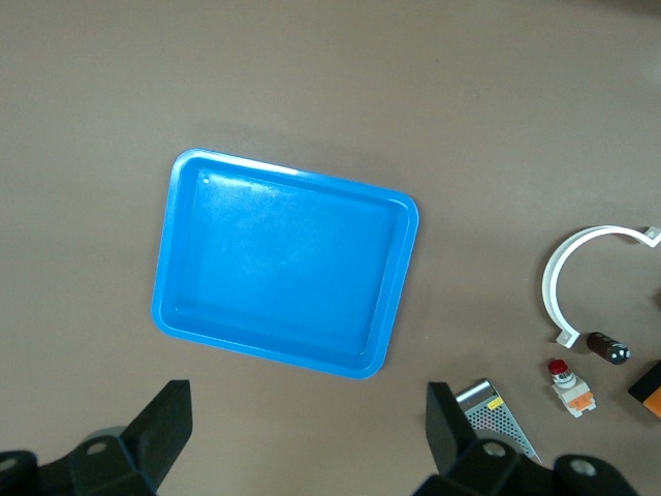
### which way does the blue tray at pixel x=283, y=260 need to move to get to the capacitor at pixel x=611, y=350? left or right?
right

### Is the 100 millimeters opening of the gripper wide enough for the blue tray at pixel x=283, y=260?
no

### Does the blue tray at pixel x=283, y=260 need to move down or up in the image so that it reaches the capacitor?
down

